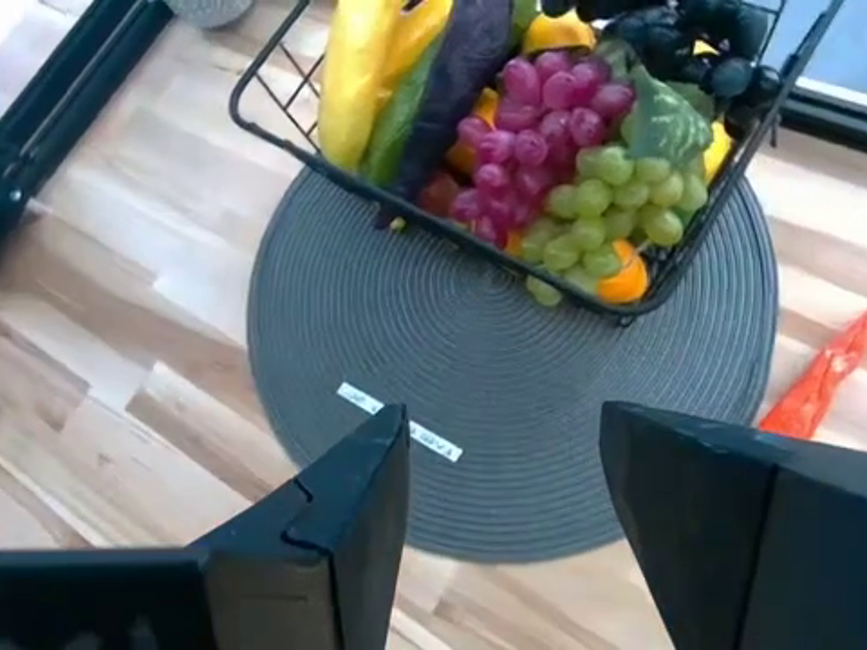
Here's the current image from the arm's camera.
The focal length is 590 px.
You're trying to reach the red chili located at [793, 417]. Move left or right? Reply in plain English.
With the gripper as reference, the red chili located at [793, 417] sits to the right.

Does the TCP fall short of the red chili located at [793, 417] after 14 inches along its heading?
No

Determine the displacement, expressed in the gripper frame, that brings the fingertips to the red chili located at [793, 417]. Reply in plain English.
Measured from the fingertips in the gripper frame, the red chili located at [793, 417] lies 7.1 inches right, 4.3 inches down and 7.7 inches forward.

